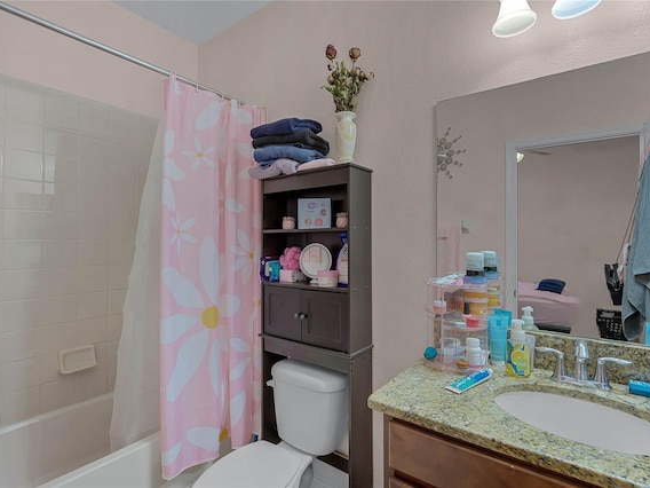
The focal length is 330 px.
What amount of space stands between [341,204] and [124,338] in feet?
3.77

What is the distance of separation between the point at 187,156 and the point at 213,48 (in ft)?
3.92

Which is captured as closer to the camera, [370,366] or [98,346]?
[370,366]

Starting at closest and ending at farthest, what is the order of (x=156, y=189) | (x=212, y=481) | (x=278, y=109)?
(x=212, y=481) < (x=156, y=189) < (x=278, y=109)

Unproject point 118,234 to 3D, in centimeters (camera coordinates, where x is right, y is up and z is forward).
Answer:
(-123, 6, 204)

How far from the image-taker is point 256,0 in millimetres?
1890

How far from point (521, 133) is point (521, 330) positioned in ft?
2.22

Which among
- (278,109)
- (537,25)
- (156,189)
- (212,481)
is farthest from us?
(278,109)

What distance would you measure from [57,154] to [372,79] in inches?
66.1

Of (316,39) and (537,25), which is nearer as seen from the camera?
(537,25)

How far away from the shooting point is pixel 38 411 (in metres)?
1.74

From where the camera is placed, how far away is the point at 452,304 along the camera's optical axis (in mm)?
1231

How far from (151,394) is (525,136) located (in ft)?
6.51

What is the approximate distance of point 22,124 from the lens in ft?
5.60

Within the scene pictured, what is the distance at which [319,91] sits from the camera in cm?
169

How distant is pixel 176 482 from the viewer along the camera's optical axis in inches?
60.7

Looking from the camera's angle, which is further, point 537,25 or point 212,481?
point 212,481

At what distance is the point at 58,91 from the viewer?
1.80 m

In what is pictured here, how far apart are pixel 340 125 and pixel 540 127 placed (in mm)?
751

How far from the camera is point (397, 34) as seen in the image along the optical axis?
55.8 inches

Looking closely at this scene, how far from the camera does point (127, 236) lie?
208 cm

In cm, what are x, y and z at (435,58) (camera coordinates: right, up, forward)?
(45, 74, 131)

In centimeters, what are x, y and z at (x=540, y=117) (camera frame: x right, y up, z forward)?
(74, 43, 110)
